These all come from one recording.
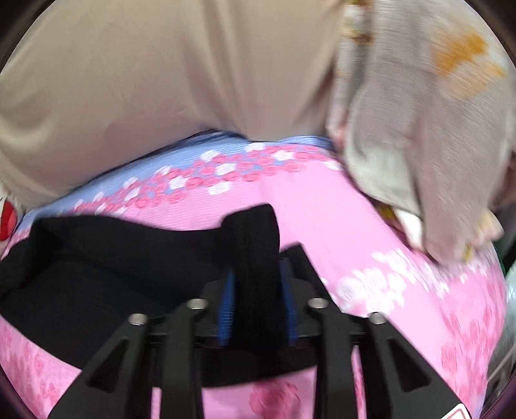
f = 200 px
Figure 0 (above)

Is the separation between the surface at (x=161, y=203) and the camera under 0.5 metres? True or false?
true
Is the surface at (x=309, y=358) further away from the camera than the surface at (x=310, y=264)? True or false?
false
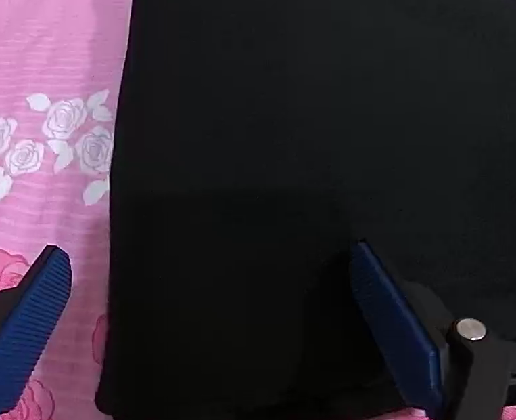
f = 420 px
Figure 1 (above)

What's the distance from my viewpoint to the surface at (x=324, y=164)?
0.141 metres
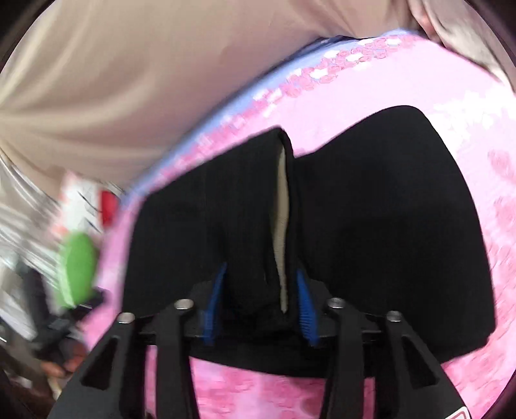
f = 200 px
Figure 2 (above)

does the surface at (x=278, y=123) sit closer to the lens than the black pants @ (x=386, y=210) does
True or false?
false
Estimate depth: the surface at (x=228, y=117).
0.426 metres
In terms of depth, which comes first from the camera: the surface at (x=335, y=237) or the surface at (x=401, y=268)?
the surface at (x=401, y=268)
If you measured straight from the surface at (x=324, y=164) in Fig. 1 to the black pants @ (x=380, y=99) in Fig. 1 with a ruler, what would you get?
0.038 metres
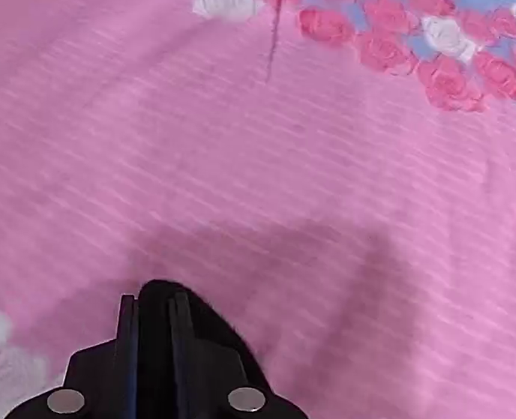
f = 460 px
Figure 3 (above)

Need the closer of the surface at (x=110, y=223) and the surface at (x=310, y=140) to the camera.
the surface at (x=110, y=223)
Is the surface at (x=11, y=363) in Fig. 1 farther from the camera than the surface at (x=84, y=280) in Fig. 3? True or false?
false
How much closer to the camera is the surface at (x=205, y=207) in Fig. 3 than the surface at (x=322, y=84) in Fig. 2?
0.105 metres
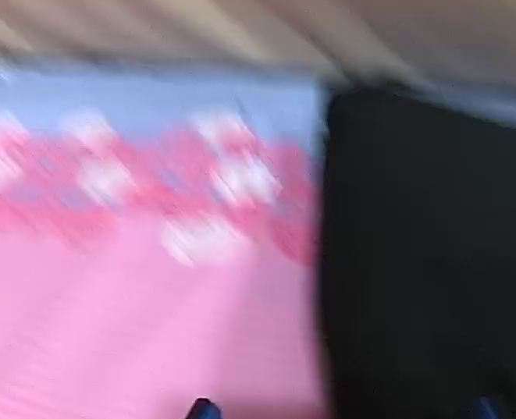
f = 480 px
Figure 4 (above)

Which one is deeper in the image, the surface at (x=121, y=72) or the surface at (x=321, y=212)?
the surface at (x=121, y=72)
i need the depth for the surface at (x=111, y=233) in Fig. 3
0.150 metres
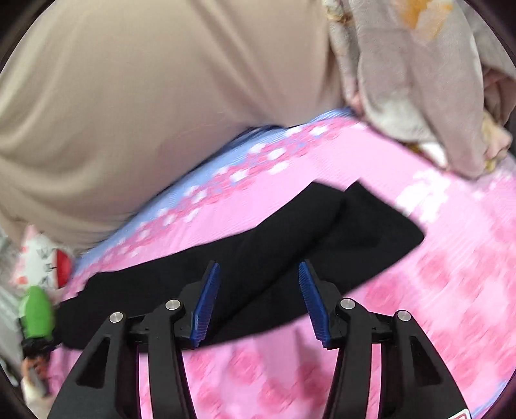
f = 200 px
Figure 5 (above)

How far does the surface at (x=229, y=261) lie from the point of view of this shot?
0.237 metres
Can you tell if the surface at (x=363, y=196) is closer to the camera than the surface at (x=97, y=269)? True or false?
true
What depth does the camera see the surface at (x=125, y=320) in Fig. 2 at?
0.063 metres
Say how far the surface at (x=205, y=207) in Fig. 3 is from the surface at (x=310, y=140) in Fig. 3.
0.050 metres
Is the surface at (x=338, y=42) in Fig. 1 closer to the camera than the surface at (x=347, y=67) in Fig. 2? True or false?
true
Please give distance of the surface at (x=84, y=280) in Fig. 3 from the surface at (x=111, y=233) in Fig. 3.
0.019 metres
